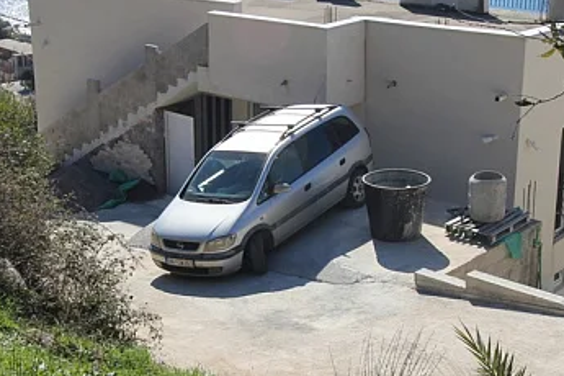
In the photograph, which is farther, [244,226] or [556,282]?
[556,282]

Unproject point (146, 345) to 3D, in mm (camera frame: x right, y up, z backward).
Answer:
(-1332, -1550, -10242)

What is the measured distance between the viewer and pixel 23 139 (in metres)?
13.6

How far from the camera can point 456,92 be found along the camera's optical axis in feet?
56.4

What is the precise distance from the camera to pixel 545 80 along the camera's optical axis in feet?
56.1

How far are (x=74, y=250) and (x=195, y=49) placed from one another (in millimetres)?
9532

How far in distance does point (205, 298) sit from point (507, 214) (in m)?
5.09

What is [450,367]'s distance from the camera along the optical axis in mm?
10360

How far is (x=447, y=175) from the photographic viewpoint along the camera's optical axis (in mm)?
17607

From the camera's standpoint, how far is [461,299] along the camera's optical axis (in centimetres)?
1303

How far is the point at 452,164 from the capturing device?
17497 millimetres

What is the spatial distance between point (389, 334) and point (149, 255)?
211 inches

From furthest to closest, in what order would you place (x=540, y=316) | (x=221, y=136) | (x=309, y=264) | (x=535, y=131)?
(x=221, y=136), (x=535, y=131), (x=309, y=264), (x=540, y=316)

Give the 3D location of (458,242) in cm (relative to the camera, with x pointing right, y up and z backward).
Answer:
(258, -80, -1517)

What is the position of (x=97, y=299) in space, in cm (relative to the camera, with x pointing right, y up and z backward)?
(-178, -108, -1003)

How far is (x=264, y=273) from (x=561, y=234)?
739 centimetres

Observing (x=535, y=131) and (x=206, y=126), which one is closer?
(x=535, y=131)

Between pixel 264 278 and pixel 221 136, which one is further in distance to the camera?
pixel 221 136

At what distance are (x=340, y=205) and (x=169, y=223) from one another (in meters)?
3.25

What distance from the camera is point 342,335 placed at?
11.7 metres

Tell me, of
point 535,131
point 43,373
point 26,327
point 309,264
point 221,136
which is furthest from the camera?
point 221,136

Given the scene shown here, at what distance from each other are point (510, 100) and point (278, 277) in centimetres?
492

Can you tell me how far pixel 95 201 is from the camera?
20.5 metres
